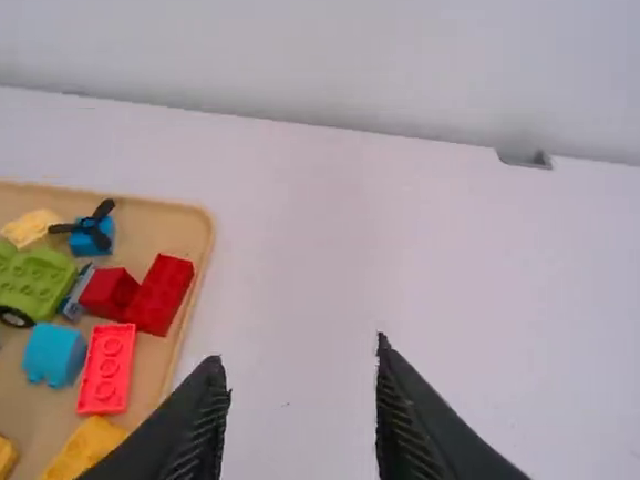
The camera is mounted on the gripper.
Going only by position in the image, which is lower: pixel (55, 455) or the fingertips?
pixel (55, 455)
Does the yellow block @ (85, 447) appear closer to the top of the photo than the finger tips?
nope
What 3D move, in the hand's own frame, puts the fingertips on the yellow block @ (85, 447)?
left by 13.3 centimeters, down by 17.2 centimeters, forward by 10.6 centimeters
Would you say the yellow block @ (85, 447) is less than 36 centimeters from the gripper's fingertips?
yep
